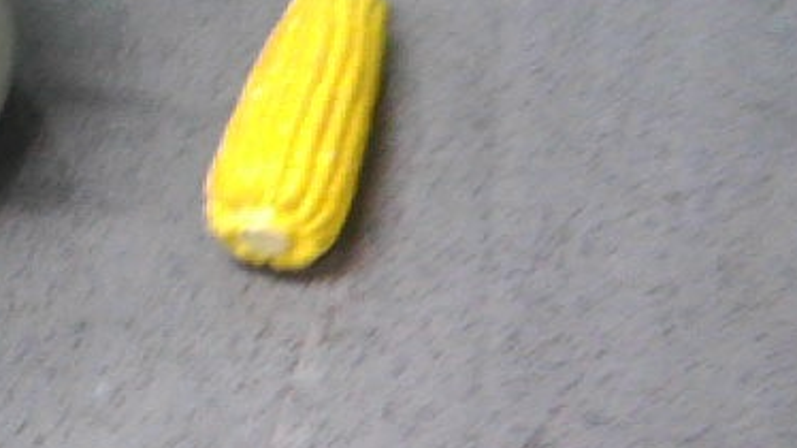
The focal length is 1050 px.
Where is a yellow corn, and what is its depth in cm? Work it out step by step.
Pixel: (293, 150)
Opposite edges: (245, 85), (368, 132)
Apparent size = √((368 − 245)² + (132 − 85)²) = 132 px
True size ≈ 4.9 cm
Depth = focal length × true size ÷ apparent size = 1050 × 4.9 ÷ 132 = 39.0 cm
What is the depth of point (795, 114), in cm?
44.2
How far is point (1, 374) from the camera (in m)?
0.358
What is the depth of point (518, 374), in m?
0.356
